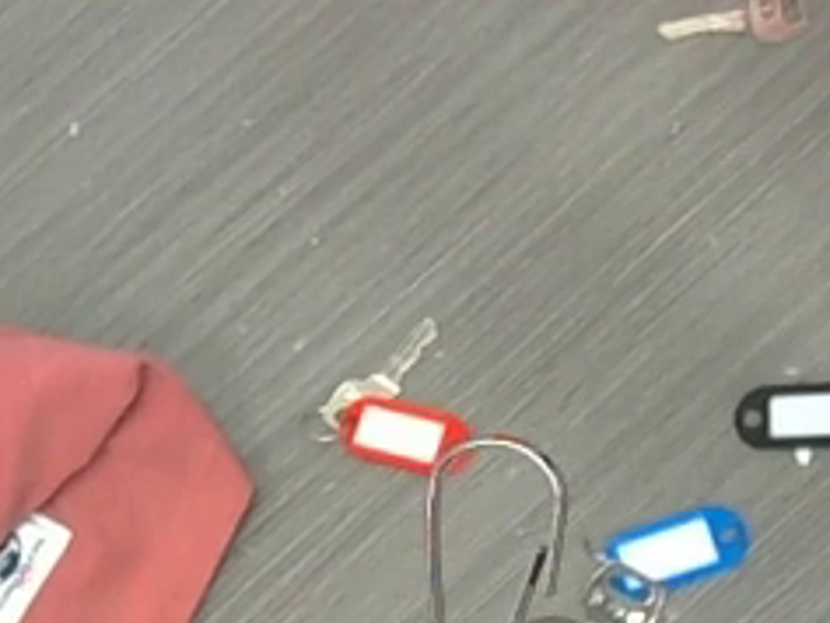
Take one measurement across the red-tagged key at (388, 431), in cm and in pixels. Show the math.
Physical size: about 4.0 cm
Edges: (345, 421), (455, 447)
Size in pixels = sqrt((455 - 345)^2 + (447 - 421)^2) = 113 px
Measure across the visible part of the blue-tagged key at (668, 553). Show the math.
Physical size: about 4.2 cm
Edges: (621, 569), (744, 529)
Size in pixels = sqrt((744 - 621)^2 + (569 - 529)^2) = 129 px
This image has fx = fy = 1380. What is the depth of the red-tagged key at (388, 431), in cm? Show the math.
Distance = focal length * physical size / size in pixels = 1380 * 4.0 / 113 = 48.8 cm
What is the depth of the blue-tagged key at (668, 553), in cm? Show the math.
Distance = focal length * physical size / size in pixels = 1380 * 4.2 / 129 = 44.9 cm
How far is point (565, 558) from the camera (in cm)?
45.5
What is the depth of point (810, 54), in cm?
48.6
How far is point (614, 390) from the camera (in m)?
0.47
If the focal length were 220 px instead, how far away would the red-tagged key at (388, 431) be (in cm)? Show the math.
Distance = focal length * physical size / size in pixels = 220 * 4.0 / 113 = 7.8 cm
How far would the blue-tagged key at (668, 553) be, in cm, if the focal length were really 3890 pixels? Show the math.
Distance = focal length * physical size / size in pixels = 3890 * 4.2 / 129 = 126.7 cm
